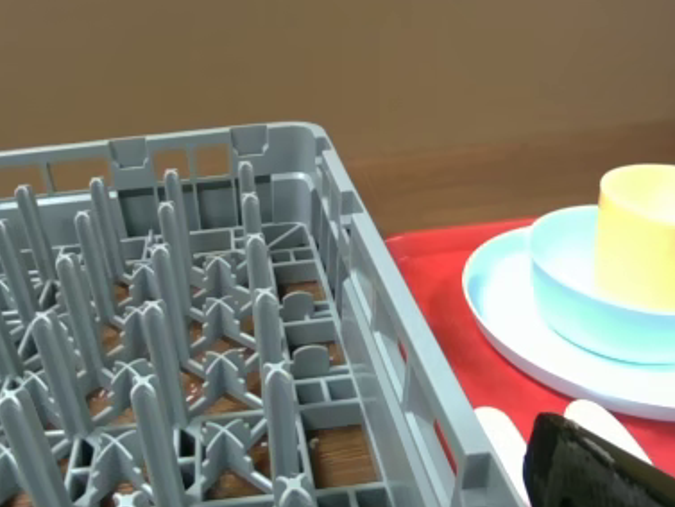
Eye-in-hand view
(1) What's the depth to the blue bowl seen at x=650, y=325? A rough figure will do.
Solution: About 33 cm from the camera.
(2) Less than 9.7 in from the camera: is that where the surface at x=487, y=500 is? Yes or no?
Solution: Yes.
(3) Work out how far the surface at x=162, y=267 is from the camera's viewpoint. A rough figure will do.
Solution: It's about 36 cm away.
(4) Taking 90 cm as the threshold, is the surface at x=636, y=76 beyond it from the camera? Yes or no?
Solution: No.
